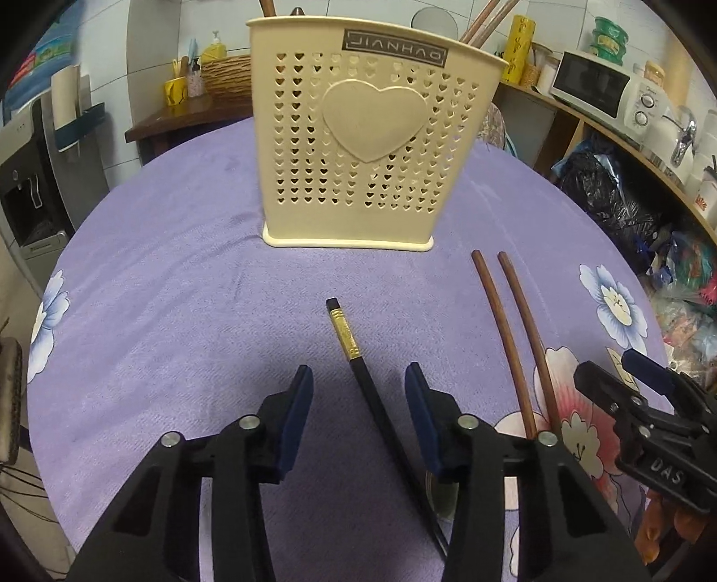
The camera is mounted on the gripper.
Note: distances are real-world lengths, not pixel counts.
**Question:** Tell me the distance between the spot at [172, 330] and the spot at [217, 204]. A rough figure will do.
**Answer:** 13cm.

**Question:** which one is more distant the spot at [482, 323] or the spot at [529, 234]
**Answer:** The spot at [529, 234].

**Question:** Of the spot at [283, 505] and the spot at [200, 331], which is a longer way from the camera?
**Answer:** The spot at [200, 331].

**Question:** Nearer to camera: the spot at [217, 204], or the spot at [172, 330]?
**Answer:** The spot at [172, 330].

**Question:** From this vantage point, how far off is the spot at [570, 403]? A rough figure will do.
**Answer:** 14cm.

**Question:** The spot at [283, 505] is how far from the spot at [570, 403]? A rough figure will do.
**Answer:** 19cm.

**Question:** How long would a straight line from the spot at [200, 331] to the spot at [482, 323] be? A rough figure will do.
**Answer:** 18cm.

